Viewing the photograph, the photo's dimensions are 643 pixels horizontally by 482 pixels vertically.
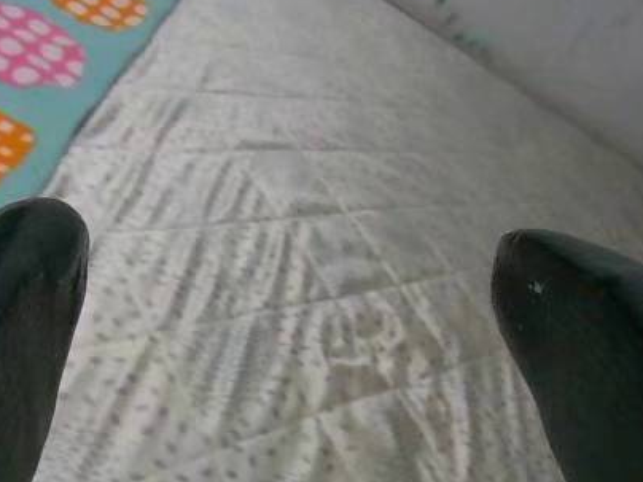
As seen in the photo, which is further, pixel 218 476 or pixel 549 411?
pixel 218 476

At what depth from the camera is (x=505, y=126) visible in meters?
1.12

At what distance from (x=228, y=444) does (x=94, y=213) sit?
0.665 feet

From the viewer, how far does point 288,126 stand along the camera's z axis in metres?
0.74

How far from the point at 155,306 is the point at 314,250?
0.19 metres

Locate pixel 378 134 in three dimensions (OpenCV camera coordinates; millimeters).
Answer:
(72, -139, 844)

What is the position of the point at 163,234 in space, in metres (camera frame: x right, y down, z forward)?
(-0.129, -0.005, 0.520)

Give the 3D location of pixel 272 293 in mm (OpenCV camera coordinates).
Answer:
(-41, 44, 547)

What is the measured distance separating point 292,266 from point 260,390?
14.0cm

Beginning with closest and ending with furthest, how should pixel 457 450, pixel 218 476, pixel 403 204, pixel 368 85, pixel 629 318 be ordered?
1. pixel 629 318
2. pixel 218 476
3. pixel 457 450
4. pixel 403 204
5. pixel 368 85

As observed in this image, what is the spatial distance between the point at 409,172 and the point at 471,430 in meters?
0.35

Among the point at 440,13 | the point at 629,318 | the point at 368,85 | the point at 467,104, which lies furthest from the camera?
the point at 440,13

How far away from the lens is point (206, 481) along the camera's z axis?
1.337 feet

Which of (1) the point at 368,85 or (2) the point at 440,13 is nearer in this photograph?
(1) the point at 368,85

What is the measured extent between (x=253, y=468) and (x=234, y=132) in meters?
0.36

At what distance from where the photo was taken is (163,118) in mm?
618

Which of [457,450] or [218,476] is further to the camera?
[457,450]

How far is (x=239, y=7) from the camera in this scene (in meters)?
0.87

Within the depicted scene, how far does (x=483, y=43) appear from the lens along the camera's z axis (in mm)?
1299

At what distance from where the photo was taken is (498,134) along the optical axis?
1.08 meters

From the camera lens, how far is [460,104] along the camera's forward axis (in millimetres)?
1079

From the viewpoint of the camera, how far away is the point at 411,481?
1.649 feet

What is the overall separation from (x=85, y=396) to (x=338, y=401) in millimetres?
198
